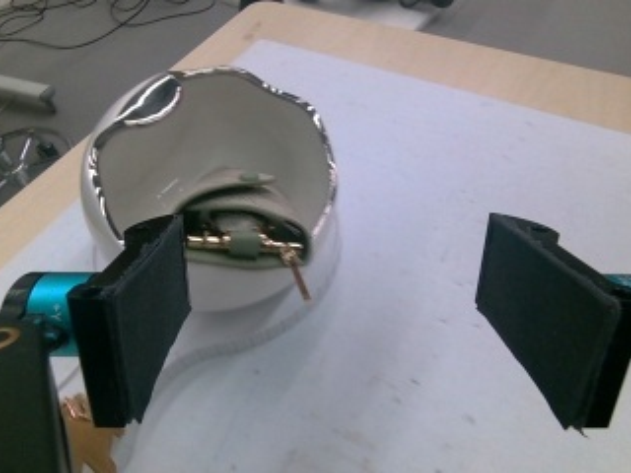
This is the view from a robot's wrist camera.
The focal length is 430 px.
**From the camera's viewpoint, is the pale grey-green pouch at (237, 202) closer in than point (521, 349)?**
No.

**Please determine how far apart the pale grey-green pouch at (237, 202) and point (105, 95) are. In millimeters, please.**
1591 millimeters.

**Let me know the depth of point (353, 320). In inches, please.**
10.3 inches.

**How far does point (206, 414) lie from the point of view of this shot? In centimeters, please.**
22.9 centimeters.

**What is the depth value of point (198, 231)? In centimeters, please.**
18.1 centimeters.

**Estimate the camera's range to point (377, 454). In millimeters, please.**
217 millimeters.

